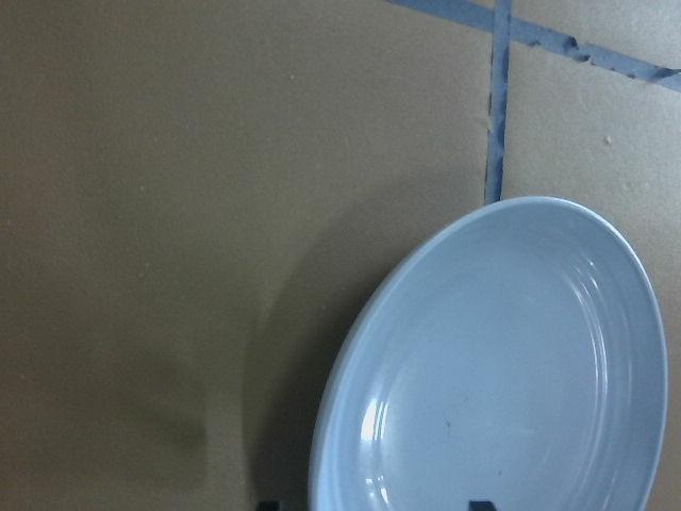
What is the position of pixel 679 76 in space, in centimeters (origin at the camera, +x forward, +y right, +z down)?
(28.5, 19.6, -10.6)

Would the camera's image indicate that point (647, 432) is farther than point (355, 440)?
Yes

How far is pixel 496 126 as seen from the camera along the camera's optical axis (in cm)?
21.9

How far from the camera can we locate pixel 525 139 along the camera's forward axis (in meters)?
0.228

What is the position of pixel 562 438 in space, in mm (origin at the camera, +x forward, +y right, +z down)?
(246, 110, 89)

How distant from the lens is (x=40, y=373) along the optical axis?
0.141 meters

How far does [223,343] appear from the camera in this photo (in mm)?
166

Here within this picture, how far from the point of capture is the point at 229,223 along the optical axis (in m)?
0.164

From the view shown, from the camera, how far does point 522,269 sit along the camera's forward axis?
224 millimetres

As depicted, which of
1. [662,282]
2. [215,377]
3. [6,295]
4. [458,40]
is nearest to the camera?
[6,295]

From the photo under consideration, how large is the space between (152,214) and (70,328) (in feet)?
0.133

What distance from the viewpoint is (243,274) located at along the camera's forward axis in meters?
0.168

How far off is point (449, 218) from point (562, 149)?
7.8 centimetres

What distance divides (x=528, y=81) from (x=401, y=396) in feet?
0.499

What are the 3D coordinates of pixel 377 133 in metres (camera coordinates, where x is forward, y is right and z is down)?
(0.190, 0.014, -0.048)

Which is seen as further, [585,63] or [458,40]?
[585,63]

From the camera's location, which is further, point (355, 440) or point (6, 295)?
point (355, 440)

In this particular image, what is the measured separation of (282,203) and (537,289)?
0.430 ft

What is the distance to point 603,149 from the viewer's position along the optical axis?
0.840ft

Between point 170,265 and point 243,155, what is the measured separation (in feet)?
0.141

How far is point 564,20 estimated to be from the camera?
23.5 cm

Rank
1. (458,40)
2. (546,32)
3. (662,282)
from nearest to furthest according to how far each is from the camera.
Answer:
(458,40) → (546,32) → (662,282)

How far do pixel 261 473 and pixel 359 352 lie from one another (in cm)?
5.6
